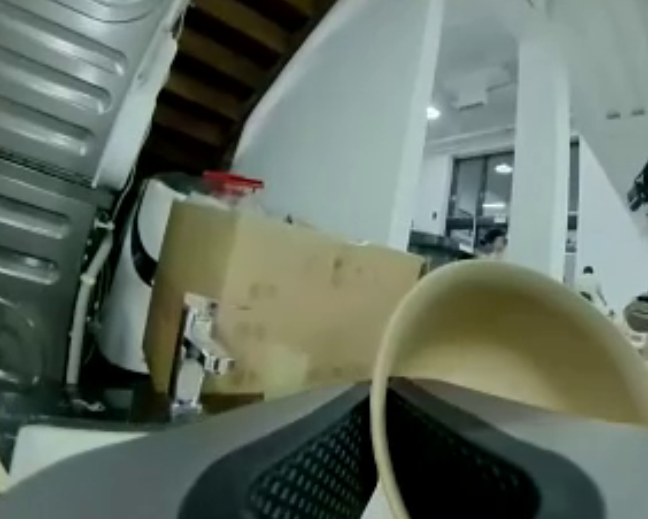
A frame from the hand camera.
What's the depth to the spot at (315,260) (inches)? about 27.4 inches
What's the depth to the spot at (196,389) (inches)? about 20.5 inches
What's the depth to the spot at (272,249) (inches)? about 25.2 inches
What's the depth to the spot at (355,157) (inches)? about 51.8 inches
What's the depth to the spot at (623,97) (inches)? about 79.7 inches
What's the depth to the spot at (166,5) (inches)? about 26.6 inches
